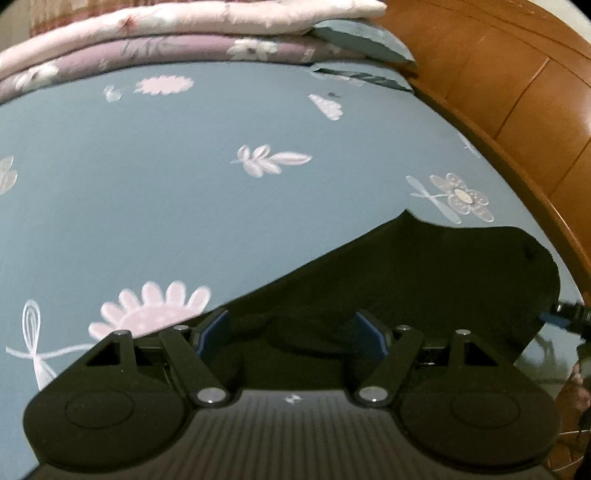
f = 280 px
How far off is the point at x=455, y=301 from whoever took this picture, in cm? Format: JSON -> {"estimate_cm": 30.7}
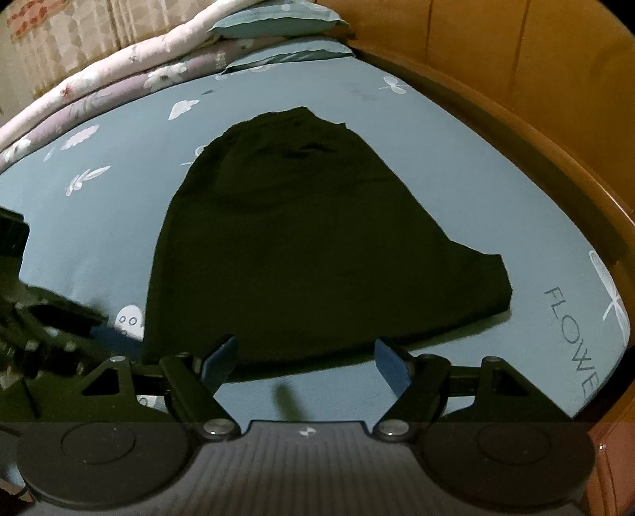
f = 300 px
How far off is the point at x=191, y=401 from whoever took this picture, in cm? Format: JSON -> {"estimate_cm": 6.7}
